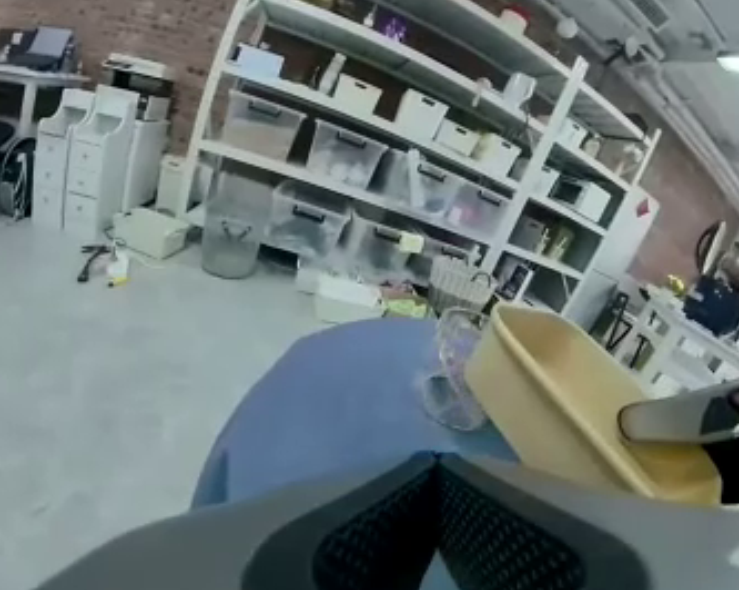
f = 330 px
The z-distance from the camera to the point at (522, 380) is 15.4 cm.
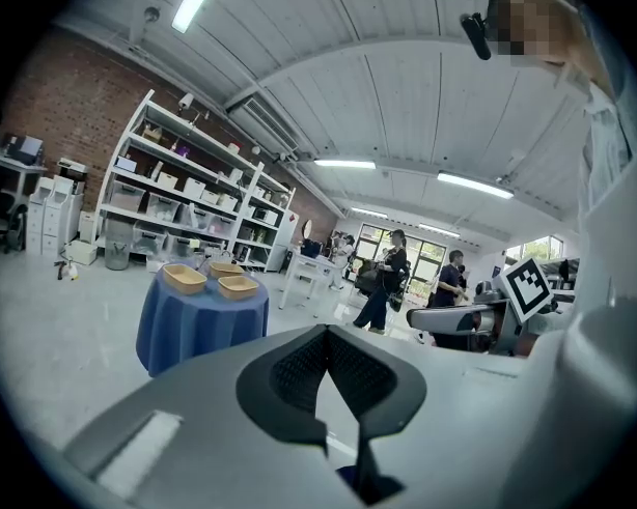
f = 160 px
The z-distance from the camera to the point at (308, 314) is 213.8 cm.
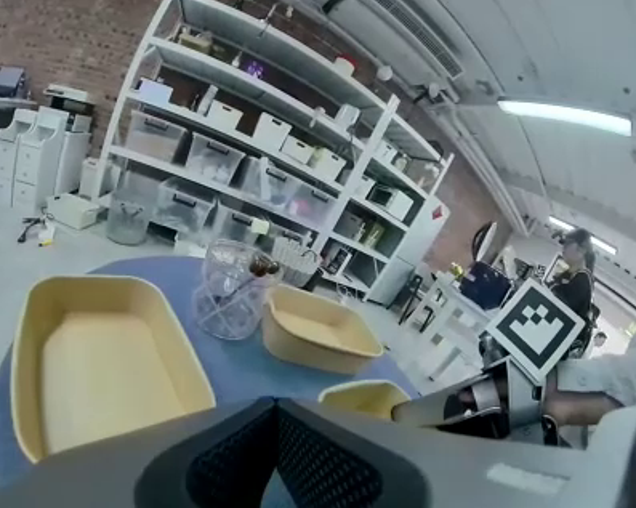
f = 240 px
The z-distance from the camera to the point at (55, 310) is 12.5 cm.
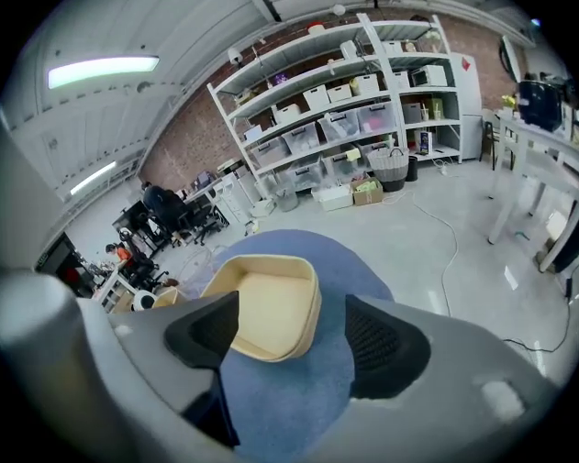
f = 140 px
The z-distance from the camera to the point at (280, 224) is 167.4 cm.
